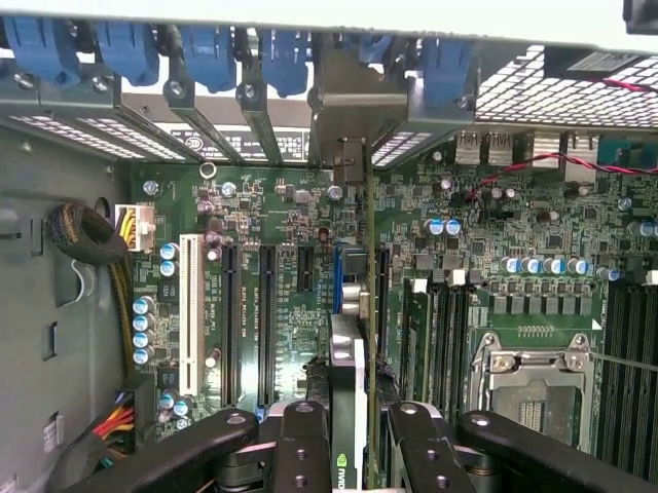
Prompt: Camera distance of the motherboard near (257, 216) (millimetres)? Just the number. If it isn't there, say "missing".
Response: 224

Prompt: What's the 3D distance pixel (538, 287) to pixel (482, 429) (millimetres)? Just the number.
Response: 167

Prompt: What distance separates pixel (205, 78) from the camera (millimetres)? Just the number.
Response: 104

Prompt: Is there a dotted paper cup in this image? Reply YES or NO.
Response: NO

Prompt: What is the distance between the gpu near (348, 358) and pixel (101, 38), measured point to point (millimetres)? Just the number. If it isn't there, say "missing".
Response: 113

